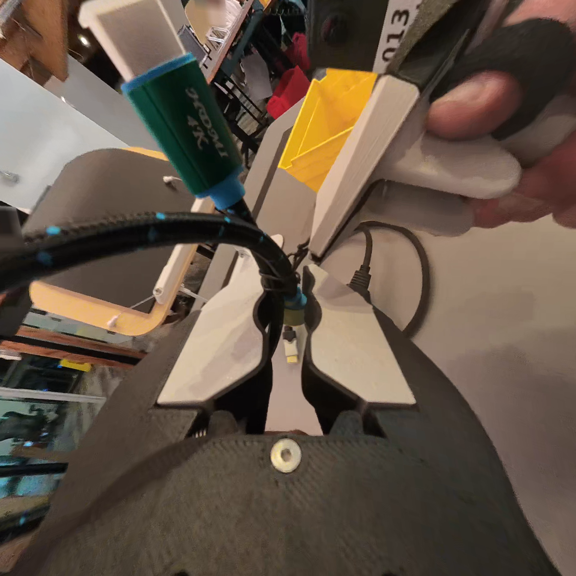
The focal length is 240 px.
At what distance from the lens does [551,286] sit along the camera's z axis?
20.0 cm

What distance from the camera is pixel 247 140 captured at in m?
2.505

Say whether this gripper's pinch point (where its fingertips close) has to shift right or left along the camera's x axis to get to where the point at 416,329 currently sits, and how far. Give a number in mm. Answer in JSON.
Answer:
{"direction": "right", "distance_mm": 138}

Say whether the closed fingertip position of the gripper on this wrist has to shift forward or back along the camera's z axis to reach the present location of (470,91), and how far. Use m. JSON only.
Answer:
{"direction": "back", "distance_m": 0.069}

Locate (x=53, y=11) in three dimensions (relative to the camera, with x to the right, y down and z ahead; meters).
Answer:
(-3.594, -4.234, 3.705)

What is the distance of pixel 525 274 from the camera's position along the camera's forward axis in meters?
0.215

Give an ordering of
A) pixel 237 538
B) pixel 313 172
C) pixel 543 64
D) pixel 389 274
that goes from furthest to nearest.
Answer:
pixel 313 172 → pixel 389 274 → pixel 543 64 → pixel 237 538

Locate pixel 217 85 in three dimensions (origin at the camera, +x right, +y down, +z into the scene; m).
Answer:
(-0.765, -2.210, 2.639)

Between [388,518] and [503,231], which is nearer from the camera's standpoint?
[388,518]

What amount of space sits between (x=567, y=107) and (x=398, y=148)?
5.8cm

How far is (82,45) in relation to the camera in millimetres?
4722

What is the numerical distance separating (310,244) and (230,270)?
574 millimetres

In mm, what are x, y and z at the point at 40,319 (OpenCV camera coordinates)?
(-3125, 396, 3050)

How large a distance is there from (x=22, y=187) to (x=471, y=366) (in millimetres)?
5097

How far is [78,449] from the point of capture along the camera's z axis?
2.13 inches

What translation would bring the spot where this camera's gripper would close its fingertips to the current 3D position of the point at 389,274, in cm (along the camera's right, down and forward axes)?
(12.9, -0.7, 16.6)

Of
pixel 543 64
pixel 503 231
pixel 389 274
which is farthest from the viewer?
pixel 389 274

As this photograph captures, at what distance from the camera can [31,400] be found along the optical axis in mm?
4820

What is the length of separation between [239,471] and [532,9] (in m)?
0.137

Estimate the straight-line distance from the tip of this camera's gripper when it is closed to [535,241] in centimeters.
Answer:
23.9

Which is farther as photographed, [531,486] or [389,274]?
[389,274]

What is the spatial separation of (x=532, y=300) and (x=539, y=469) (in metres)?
0.125

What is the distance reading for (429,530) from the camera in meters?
0.040

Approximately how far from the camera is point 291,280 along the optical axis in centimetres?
9.4

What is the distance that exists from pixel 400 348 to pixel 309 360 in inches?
1.19

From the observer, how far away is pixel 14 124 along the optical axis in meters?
3.238

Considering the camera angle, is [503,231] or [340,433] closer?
[340,433]
